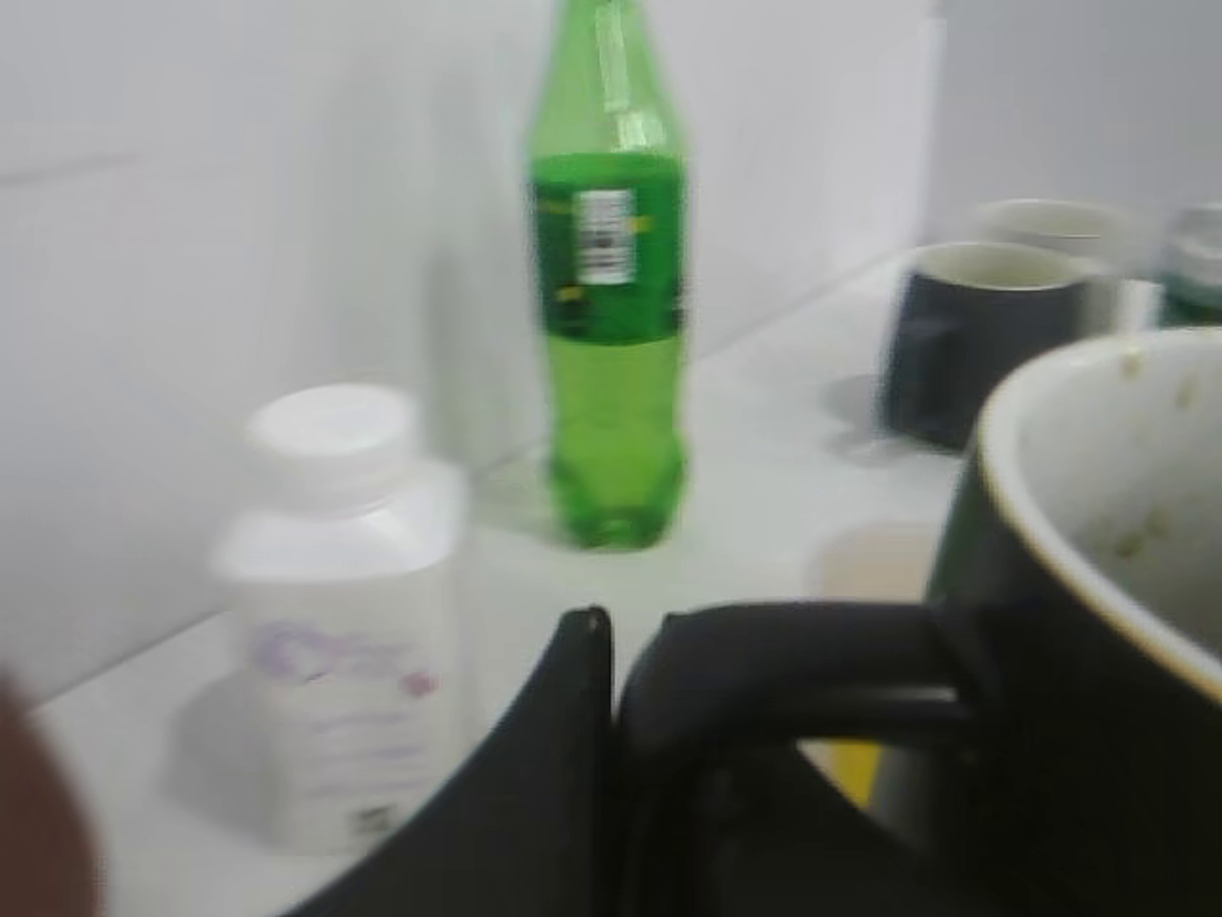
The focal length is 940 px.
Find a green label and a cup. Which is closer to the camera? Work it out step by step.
Green label: at (608, 211), depth ~ 32.4 cm
Cup: at (986, 306), depth ~ 42.3 cm
Depths: 32.4 < 42.3
Answer: green label
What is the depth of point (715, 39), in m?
0.500
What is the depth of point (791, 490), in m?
0.429
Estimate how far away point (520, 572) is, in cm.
37.5
